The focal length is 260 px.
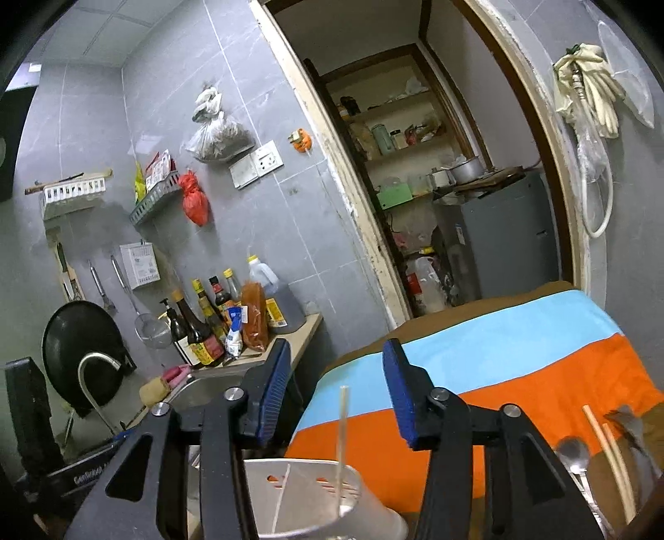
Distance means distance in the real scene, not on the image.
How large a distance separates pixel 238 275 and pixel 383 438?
71.7cm

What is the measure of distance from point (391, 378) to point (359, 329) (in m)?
0.722

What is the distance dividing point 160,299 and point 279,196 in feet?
1.942

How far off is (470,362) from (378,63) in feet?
6.979

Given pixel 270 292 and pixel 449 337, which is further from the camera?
pixel 270 292

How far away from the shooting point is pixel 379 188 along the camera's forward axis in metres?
1.800

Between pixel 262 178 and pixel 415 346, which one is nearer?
pixel 415 346

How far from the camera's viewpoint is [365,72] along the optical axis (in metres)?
1.528

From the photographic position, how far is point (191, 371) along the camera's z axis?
738 millimetres

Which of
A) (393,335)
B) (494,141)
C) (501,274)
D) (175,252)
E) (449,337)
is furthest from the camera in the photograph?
(494,141)

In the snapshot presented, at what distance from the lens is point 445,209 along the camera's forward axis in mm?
1148

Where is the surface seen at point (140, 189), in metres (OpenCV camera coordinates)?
(-0.708, -0.332, 0.692)

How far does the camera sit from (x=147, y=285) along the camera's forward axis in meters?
0.754

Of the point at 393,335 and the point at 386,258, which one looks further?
the point at 386,258

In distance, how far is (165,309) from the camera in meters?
0.800

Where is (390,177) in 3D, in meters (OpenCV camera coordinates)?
(0.440, -0.801, 1.864)

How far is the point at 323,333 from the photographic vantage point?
0.840m

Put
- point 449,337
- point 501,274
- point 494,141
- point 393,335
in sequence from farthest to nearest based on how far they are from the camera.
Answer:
point 494,141 > point 501,274 > point 393,335 > point 449,337

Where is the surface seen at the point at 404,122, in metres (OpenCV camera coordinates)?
(0.550, -1.244, 1.687)

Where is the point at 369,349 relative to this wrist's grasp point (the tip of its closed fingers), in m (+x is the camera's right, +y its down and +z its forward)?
(0.070, 0.101, 0.361)

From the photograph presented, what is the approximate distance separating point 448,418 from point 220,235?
0.868 metres

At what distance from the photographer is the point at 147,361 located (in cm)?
66.2

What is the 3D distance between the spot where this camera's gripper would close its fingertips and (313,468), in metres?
0.118

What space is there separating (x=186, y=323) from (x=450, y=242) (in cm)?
130.7

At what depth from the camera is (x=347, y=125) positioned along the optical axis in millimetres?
1686

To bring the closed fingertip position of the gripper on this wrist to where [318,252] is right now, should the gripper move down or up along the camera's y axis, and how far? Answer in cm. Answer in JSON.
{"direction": "up", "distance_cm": 11.7}

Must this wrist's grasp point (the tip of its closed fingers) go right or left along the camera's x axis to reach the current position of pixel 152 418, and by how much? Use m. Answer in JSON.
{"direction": "left", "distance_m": 0.062}
